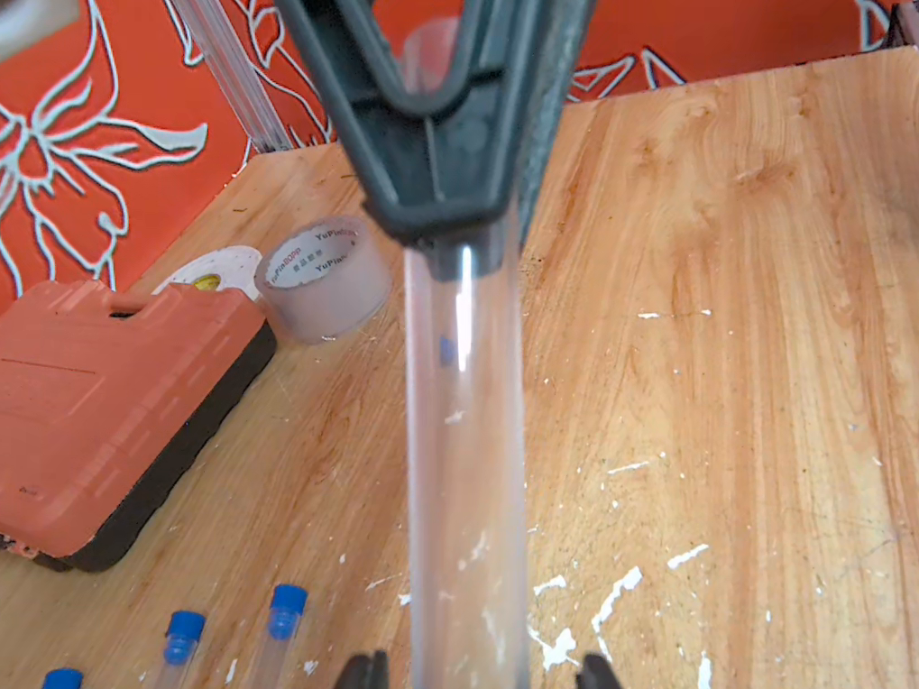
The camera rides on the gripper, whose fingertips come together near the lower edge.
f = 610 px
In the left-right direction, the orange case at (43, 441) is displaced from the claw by 27.3 cm left.
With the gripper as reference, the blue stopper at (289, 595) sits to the left.
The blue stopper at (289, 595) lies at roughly 29.8 cm from the camera.
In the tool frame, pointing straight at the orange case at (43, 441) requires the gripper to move down.
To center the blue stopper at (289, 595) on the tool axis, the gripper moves 9.5 cm left and 15.0 cm down.
